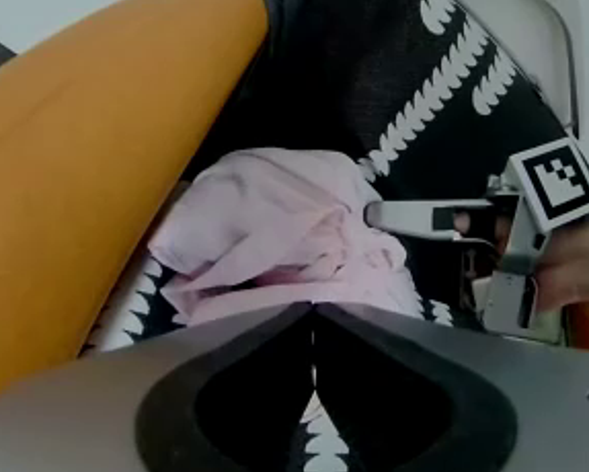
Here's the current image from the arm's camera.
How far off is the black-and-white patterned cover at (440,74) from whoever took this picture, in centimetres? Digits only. 32.1
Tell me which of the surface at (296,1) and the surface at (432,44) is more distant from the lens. surface at (432,44)
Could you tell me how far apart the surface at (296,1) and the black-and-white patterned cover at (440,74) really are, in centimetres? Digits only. 19.8
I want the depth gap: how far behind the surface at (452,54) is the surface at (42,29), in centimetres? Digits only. 9.5
